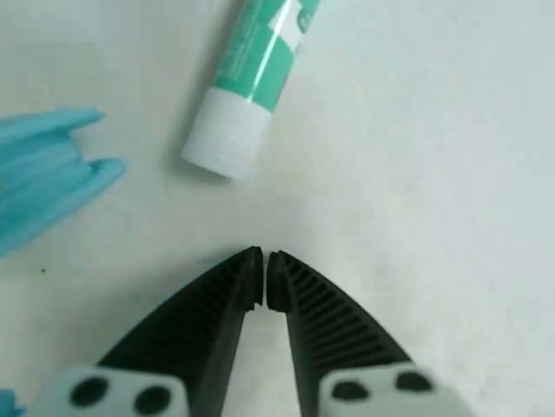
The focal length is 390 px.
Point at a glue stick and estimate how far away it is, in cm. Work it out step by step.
Pixel: (252, 78)
Opposite edges: (218, 66), (280, 92)
Size in pixels = sqrt((280 - 218)**2 + (92 - 66)**2) = 67 px
Actual size ~ 2.3 cm
Distance = focal length * actual size / size in pixels = 390 * 2.3 / 67 = 13.4 cm
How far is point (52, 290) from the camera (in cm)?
14.2
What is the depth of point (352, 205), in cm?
14.0
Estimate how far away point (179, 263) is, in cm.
14.2
